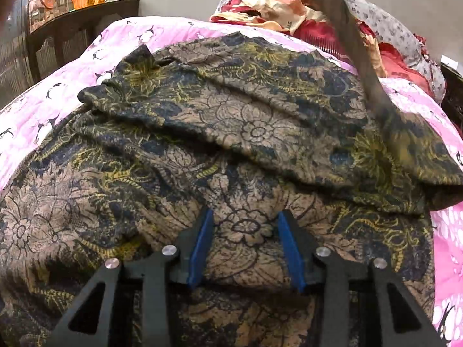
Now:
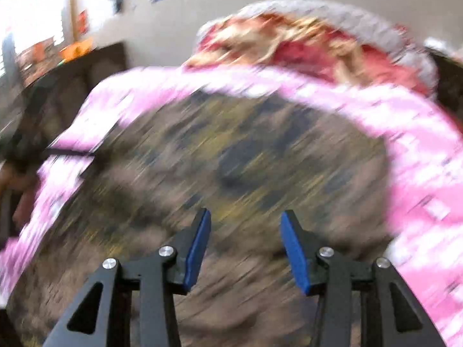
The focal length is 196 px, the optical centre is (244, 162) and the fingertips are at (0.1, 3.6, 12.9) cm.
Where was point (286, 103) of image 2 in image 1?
[327, 62]
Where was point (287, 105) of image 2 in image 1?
[327, 64]
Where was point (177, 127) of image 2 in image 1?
[210, 60]
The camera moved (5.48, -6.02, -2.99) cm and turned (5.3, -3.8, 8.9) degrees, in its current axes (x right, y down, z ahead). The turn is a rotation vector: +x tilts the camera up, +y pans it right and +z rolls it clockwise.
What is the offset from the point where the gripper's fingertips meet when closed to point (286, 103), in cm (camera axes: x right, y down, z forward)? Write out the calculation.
In image 1: (327, 62)
Lens distortion: too large to triangulate
Estimated depth ≈ 30.0 cm
Right of the camera ≈ 6.8 cm
Down from the camera ≈ -9.5 cm
Offset = (right, down, depth) − fingertips = (6.8, -9.5, 30.0) − (0.1, 3.6, 12.9) = (6.7, -13.1, 17.1) cm
Between the fingers? no
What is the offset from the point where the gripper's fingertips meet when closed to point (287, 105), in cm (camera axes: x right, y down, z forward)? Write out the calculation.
In image 1: (327, 64)
Lens distortion: too large to triangulate
Estimated depth ≈ 29.7 cm
Right of the camera ≈ 6.8 cm
Down from the camera ≈ -9.0 cm
Offset = (right, down, depth) − fingertips = (6.8, -9.0, 29.7) − (0.1, 3.6, 12.9) = (6.7, -12.6, 16.8) cm
Between the fingers? no
